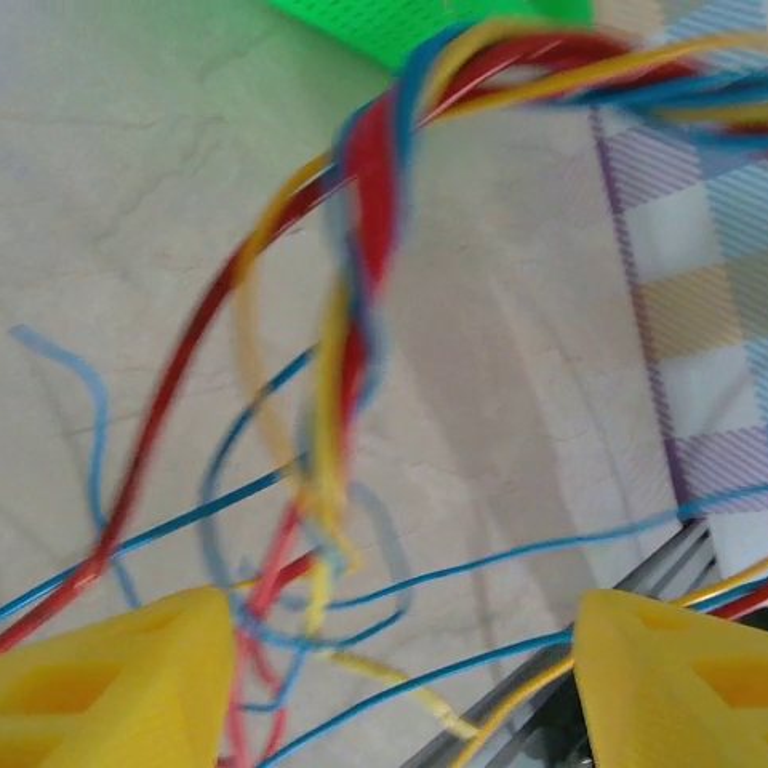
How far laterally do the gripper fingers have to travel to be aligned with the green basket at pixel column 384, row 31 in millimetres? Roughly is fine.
left 7 millimetres
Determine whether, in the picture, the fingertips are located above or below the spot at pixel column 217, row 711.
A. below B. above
B
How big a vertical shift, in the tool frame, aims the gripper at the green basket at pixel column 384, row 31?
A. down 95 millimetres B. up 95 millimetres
B
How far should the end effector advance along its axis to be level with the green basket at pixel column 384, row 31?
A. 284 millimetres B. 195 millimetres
A
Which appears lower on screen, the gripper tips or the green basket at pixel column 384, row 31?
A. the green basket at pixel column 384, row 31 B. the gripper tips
B
